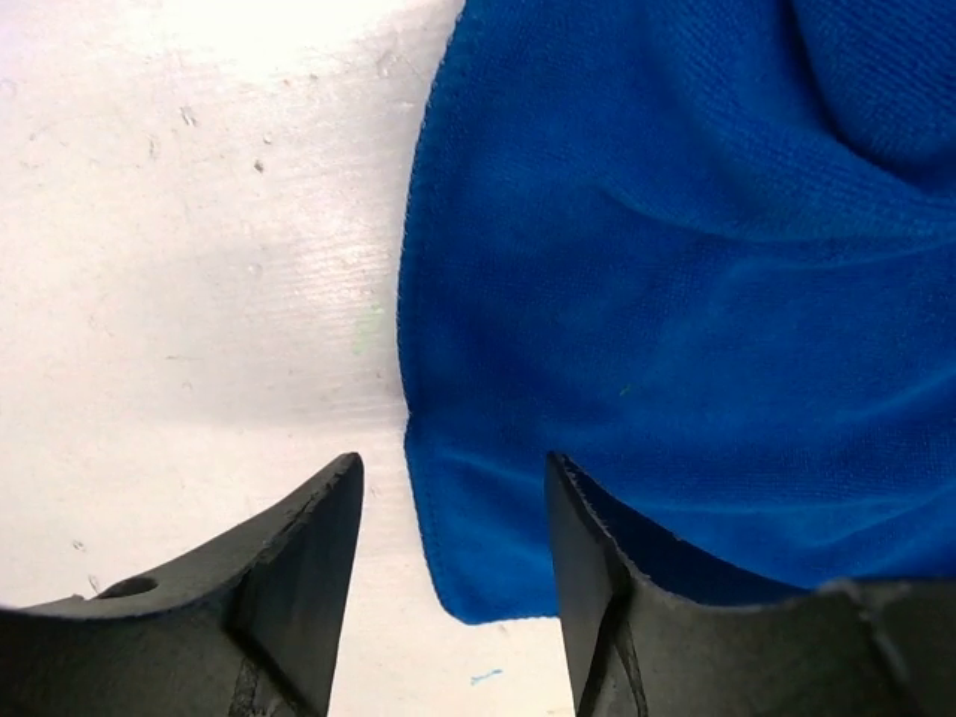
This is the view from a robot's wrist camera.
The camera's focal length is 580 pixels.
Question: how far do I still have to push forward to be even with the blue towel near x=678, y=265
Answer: 3.2 cm

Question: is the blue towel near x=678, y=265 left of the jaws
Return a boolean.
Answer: false

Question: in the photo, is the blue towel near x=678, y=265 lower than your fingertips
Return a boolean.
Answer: false

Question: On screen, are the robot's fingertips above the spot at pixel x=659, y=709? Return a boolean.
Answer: true

